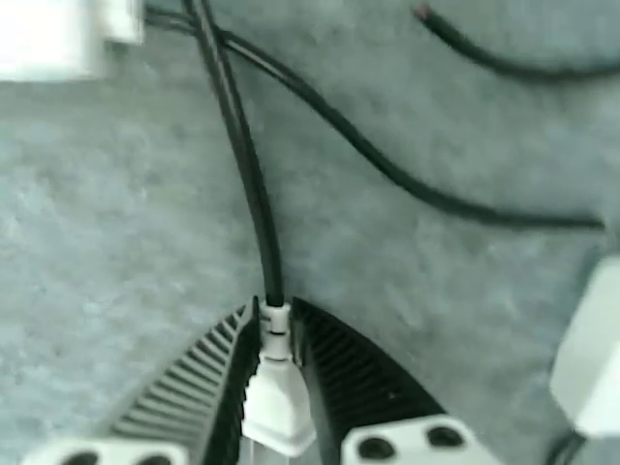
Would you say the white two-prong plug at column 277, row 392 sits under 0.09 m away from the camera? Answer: No.
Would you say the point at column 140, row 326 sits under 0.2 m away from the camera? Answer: Yes.
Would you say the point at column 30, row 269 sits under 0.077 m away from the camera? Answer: No.
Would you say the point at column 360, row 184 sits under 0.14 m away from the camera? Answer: Yes.
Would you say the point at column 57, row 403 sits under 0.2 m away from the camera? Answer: Yes.
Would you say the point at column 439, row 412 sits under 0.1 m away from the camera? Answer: Yes.
